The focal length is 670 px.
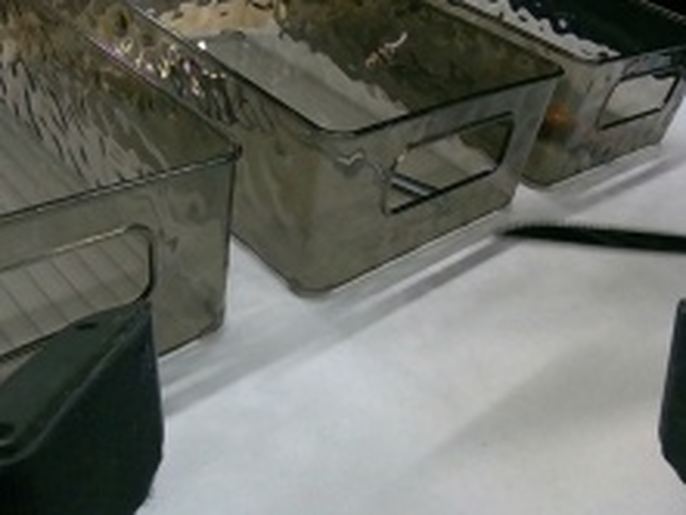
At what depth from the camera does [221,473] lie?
20.7cm

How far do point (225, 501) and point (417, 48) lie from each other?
0.277m

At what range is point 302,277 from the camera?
0.274 m

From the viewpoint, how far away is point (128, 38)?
1.025 ft

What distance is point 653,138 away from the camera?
0.449 meters

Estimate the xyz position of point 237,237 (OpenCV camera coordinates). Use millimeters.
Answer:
(-47, -9, 302)

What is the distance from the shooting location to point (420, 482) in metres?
0.214

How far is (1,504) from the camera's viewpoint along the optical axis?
62 mm

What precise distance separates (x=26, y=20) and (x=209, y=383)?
0.624ft

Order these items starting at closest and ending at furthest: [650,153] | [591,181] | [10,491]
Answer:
[10,491], [591,181], [650,153]

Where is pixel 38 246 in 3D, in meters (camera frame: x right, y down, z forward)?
(-0.080, -0.003, 0.179)

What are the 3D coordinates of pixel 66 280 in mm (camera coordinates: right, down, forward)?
(-108, 9, 263)

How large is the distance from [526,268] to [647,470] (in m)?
0.115

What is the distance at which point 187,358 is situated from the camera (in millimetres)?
243

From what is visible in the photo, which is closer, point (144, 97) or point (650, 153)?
point (144, 97)

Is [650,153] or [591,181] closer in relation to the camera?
[591,181]

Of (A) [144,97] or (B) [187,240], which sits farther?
(A) [144,97]

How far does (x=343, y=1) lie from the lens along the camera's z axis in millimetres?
416

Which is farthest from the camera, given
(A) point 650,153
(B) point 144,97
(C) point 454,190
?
(A) point 650,153

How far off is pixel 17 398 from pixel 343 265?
21.1cm

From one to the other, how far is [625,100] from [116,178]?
0.927 feet

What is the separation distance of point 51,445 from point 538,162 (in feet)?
1.142

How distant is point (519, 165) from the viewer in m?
0.342
